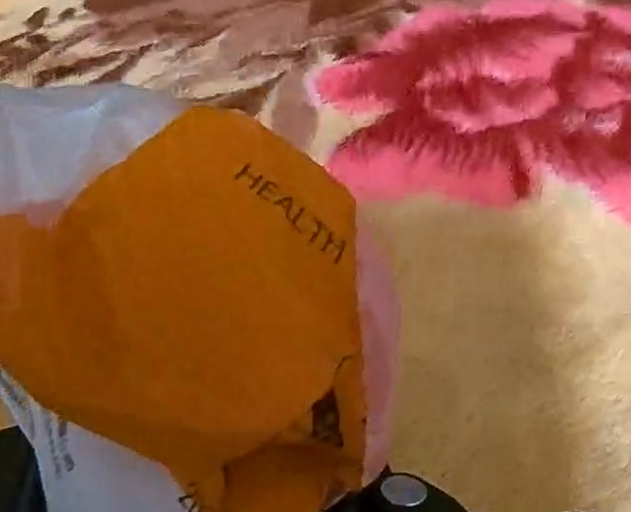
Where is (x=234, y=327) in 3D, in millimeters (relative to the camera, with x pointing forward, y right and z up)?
(73, -10, -9)

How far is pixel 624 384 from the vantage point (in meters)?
0.141

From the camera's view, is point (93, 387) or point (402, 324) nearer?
point (93, 387)

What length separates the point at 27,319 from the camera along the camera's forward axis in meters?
0.067

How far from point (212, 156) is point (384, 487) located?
53 millimetres

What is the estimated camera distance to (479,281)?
17.5 cm

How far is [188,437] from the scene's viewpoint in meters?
0.070

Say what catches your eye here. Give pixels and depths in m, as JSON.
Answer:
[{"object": "crumpled orange-and-white plastic wrapper", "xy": [169, 320], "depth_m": 0.070}]

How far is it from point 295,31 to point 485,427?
231mm

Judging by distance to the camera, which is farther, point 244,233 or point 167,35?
point 167,35

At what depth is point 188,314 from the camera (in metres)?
0.071

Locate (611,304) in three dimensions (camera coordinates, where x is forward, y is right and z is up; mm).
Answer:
(161, 88, -14)

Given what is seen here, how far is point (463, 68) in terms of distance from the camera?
249 millimetres

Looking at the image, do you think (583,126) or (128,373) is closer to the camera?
(128,373)

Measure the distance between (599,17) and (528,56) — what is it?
0.065 meters

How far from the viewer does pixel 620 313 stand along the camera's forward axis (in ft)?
0.518

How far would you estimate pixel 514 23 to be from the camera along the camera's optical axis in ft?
0.884

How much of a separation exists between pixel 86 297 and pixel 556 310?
136 millimetres
